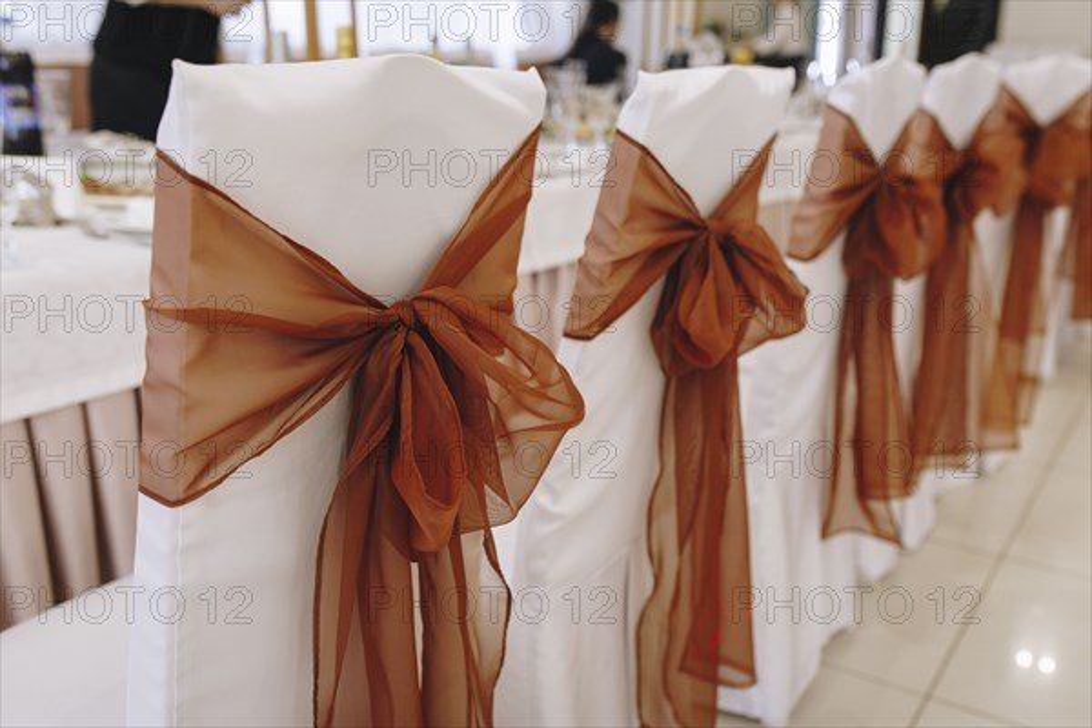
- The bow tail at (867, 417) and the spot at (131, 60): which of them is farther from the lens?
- I'd go with the spot at (131, 60).
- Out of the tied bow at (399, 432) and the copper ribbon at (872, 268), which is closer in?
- It's the tied bow.
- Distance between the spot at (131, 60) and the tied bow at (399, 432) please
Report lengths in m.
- 1.99 m
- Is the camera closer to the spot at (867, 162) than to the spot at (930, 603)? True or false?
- true
